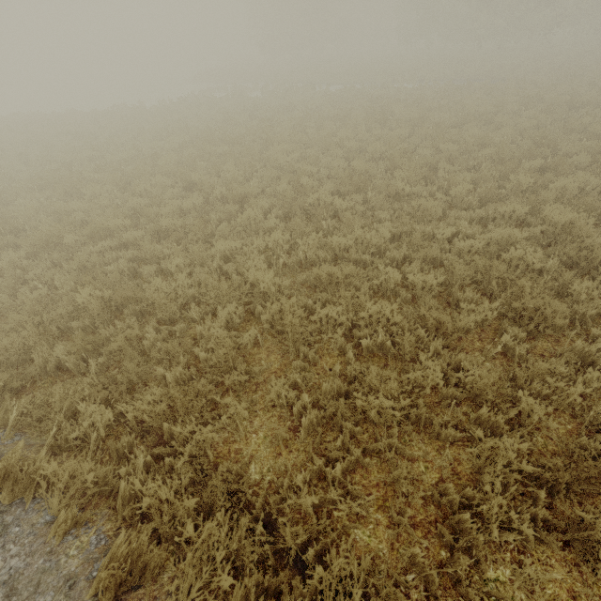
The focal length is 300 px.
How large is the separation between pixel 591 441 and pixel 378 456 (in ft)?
7.44

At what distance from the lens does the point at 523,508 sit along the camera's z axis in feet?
9.47

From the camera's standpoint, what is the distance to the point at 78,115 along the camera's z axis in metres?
21.3

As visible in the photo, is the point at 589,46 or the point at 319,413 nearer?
the point at 319,413

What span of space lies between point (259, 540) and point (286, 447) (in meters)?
1.04

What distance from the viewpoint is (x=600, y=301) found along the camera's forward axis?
15.0 feet

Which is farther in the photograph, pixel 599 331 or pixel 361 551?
pixel 599 331

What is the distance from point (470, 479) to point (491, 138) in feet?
35.9

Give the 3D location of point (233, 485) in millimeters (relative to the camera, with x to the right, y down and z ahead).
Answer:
(-669, 1848, 2994)

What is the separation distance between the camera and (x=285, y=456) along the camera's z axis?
3.62 meters

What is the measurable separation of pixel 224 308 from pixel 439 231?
4.79 m

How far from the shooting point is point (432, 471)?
338 cm

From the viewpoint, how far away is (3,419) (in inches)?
152

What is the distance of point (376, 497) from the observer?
3.24 meters

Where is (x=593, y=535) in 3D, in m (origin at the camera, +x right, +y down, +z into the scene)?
(2.53, 2.03, 2.59)

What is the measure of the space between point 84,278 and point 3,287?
216 cm

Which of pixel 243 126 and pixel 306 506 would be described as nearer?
pixel 306 506

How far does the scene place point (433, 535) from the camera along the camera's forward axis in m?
2.96

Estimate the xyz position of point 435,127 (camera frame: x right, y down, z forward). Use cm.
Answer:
(537, -691, 1198)

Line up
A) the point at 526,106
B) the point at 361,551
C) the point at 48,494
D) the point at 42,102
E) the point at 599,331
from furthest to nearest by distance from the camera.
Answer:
the point at 42,102, the point at 526,106, the point at 599,331, the point at 48,494, the point at 361,551

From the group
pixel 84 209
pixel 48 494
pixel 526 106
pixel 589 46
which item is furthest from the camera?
pixel 589 46
